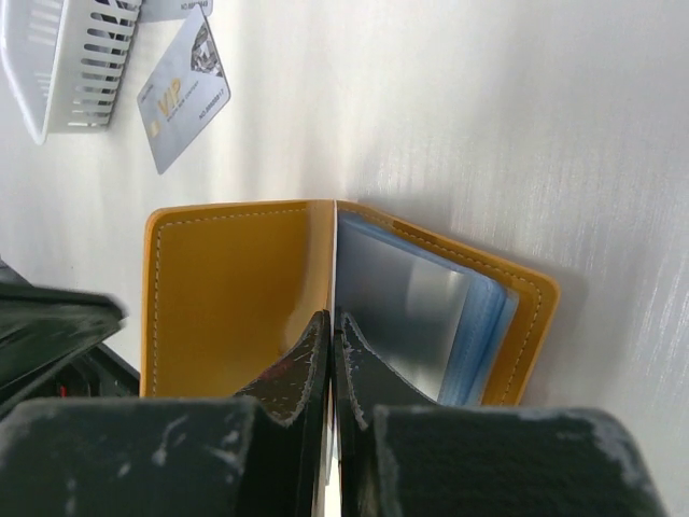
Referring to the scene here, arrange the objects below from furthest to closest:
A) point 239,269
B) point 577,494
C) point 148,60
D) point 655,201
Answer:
1. point 148,60
2. point 239,269
3. point 655,201
4. point 577,494

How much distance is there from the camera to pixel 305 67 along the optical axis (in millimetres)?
168

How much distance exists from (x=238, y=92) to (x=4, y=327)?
0.464 feet

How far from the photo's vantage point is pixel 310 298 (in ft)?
0.506

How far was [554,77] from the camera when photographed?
0.111m

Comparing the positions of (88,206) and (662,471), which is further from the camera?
(88,206)

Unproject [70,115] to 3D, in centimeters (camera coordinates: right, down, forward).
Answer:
(-17.5, -9.3, 26.6)

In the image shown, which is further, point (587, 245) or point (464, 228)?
point (464, 228)

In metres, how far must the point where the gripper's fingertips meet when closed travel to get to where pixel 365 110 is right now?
0.076

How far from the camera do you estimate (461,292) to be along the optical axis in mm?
114

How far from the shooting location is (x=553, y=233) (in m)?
0.116

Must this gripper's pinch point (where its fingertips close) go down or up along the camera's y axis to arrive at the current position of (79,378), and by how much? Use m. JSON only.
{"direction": "down", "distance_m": 0.087}

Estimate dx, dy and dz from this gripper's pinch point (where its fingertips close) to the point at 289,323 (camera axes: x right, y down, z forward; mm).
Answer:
(-16, 2, 4)

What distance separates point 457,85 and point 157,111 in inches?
7.54

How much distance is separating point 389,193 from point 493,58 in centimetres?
5.3

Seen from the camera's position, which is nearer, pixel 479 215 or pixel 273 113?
pixel 479 215

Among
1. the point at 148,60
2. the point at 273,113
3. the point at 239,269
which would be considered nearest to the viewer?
the point at 239,269

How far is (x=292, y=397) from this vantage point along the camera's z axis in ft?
0.247

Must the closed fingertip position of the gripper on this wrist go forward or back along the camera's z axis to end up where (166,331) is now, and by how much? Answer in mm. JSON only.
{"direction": "back", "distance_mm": 34}

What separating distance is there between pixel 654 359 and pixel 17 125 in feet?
1.862

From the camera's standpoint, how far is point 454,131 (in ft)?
0.430

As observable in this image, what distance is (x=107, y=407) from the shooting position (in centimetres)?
3.3

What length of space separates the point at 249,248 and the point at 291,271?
2.2cm

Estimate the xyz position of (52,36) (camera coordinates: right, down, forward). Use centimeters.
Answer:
(-21.4, -16.5, 30.5)

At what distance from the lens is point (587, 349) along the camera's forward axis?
0.115 metres

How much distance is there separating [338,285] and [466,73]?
77 millimetres

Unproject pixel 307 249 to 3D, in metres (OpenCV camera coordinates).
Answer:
(-0.013, -0.005, 0.150)
